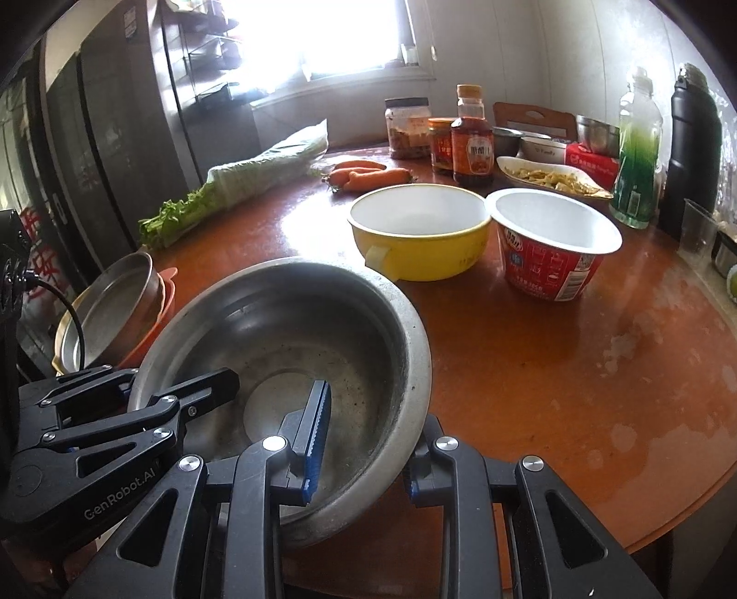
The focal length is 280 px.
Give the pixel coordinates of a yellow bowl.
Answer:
(419, 231)

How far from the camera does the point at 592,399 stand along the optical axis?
0.374ft

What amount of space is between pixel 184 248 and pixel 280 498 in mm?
408

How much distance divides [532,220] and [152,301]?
12.55 inches

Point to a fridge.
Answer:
(106, 138)

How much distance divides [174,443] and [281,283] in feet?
0.345

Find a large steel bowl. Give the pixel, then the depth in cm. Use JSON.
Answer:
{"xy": [295, 341], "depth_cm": 16.5}

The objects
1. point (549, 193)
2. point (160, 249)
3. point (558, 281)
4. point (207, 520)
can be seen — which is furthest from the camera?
point (160, 249)

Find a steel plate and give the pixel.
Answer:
(111,304)

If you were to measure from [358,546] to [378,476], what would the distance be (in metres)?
0.052

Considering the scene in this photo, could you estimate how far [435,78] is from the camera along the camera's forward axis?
96.8 centimetres

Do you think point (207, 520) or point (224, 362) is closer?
point (207, 520)

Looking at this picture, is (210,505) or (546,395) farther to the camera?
(546,395)

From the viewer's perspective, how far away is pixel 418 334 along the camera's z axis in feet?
0.355

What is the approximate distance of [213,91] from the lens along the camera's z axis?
28.12 inches

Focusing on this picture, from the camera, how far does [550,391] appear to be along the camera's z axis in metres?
0.125

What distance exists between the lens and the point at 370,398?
0.441ft

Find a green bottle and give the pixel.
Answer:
(638,148)

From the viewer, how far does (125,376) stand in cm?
11.5

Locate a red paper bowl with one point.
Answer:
(553, 240)

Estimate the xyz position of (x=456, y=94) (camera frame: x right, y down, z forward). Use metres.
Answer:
(0.445, -1.063, 1.009)

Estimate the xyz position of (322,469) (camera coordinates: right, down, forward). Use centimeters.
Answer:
(-1.9, 7.1, 11.6)

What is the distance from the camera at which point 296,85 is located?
103.4 cm
